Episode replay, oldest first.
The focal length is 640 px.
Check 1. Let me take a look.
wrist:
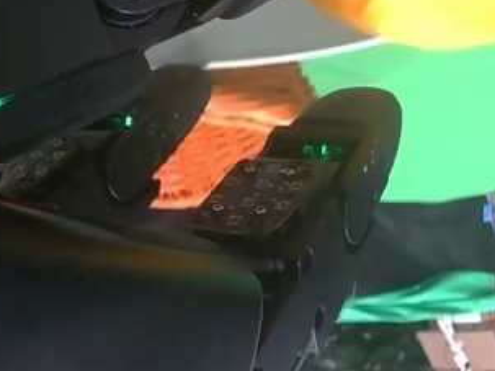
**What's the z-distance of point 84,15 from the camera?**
~8 cm

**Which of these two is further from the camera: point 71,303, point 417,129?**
point 417,129

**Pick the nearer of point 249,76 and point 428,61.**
point 249,76

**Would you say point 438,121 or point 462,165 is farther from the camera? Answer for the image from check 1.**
point 462,165

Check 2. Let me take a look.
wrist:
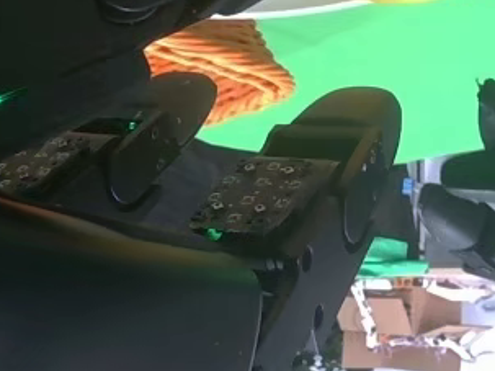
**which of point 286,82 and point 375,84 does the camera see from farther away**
point 375,84

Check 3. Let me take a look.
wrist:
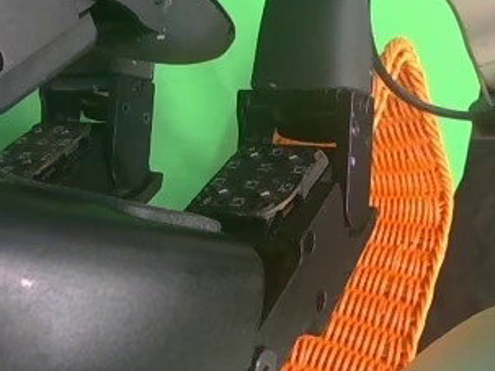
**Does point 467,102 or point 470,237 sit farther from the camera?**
point 470,237

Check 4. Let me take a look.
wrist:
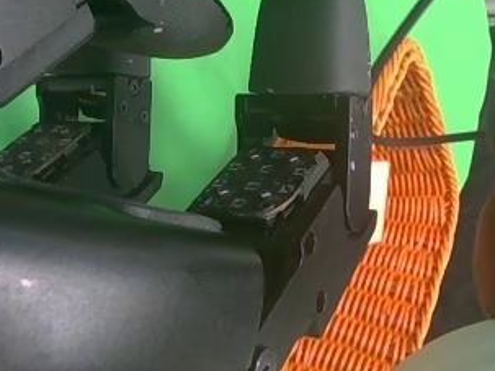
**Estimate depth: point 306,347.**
~47 cm

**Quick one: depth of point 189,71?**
~37 cm

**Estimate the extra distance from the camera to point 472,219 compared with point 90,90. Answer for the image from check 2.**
~21 cm

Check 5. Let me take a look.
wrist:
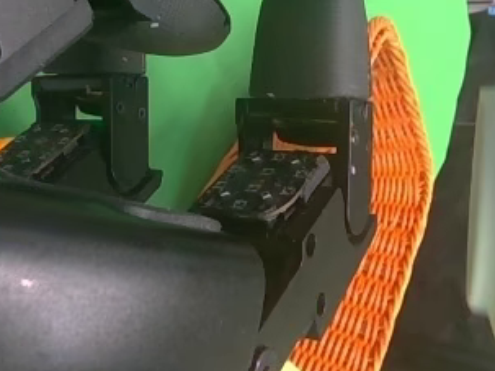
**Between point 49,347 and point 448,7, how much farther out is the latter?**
~72 cm

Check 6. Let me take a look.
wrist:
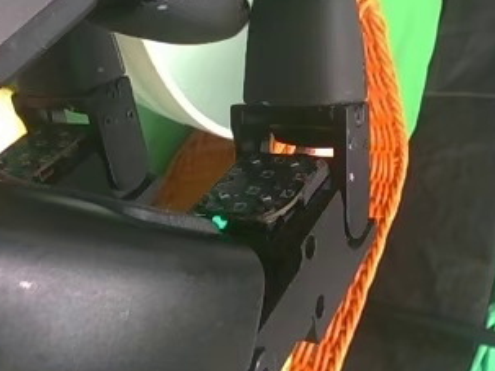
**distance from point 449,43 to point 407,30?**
~49 cm

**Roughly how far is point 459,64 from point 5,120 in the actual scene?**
~104 cm

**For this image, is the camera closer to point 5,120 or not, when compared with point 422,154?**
yes

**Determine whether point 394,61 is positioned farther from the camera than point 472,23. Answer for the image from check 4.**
no

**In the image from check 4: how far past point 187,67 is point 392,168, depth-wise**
~16 cm

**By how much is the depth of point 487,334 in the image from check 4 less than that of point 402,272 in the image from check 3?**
22 cm

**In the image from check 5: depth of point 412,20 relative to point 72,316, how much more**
~61 cm

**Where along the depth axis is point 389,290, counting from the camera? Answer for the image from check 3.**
~49 cm

